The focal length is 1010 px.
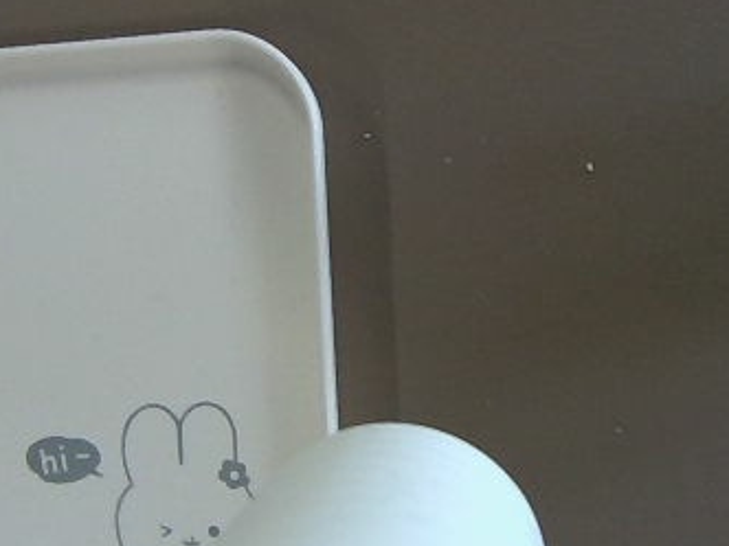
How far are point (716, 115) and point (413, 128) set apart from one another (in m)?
0.09

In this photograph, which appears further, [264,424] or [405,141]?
[264,424]

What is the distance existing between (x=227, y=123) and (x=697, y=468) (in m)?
0.18

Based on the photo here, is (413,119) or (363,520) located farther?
(413,119)

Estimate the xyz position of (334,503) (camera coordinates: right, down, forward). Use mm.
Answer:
(-4, 31, 140)

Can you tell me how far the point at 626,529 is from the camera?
309 mm

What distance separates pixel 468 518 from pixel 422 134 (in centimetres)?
19.2

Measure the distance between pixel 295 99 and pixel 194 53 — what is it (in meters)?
0.04

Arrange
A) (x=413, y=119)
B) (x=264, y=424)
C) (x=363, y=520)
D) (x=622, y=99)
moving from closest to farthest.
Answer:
1. (x=363, y=520)
2. (x=622, y=99)
3. (x=413, y=119)
4. (x=264, y=424)

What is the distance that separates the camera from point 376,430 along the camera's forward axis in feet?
0.57

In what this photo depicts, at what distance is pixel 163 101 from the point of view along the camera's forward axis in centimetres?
34.4

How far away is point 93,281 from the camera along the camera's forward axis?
14.10 inches

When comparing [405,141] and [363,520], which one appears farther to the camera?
[405,141]

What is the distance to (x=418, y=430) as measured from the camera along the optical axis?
0.18 meters

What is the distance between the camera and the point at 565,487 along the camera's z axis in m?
0.31

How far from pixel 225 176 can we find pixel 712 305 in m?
0.16

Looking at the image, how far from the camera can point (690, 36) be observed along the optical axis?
29.1 cm

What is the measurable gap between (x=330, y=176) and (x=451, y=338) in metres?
0.07

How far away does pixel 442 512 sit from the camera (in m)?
0.14

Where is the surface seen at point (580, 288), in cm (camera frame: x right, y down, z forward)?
(6.6, 0.5, 30.8)

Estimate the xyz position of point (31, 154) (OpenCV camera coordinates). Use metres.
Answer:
(-0.114, -0.041, 0.362)

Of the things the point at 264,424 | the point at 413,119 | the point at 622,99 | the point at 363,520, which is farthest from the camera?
the point at 264,424

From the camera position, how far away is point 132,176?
0.35 metres
